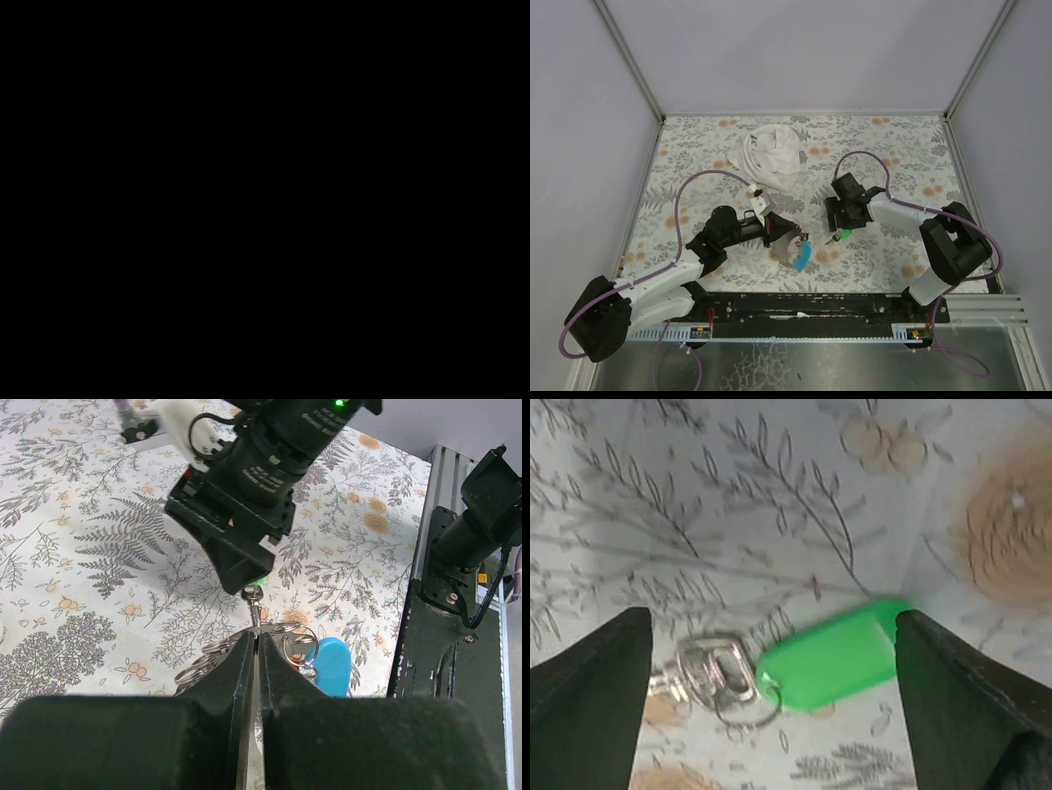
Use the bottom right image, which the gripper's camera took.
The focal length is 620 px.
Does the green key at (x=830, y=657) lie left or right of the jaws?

right

